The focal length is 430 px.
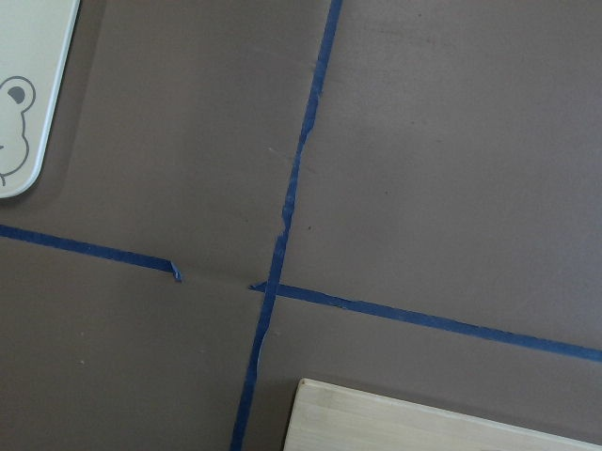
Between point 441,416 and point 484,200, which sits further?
point 484,200

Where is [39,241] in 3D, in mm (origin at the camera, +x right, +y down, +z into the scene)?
(-229, 16, 379)

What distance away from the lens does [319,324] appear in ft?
1.225

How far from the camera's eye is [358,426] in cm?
35.3

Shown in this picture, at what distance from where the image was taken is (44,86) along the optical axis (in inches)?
15.26

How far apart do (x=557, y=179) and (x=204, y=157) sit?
1.022 ft

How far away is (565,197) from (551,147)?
47 mm

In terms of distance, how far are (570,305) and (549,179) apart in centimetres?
11.1

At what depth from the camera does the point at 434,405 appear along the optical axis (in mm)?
368

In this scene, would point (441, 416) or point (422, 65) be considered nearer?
point (441, 416)

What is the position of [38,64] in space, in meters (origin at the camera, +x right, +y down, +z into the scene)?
(-0.237, -0.144, 0.389)

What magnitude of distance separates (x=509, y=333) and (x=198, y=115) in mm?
331

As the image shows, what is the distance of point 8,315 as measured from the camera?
0.374 meters

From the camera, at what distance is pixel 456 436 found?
353mm

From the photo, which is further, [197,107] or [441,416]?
[197,107]

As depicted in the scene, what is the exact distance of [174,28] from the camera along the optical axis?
0.394 meters

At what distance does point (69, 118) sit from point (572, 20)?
463mm

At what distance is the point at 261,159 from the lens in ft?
1.260

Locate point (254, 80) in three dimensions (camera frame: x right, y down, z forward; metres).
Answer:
(-0.043, -0.129, 0.390)

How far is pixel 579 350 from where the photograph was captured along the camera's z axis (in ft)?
1.220

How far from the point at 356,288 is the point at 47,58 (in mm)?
343
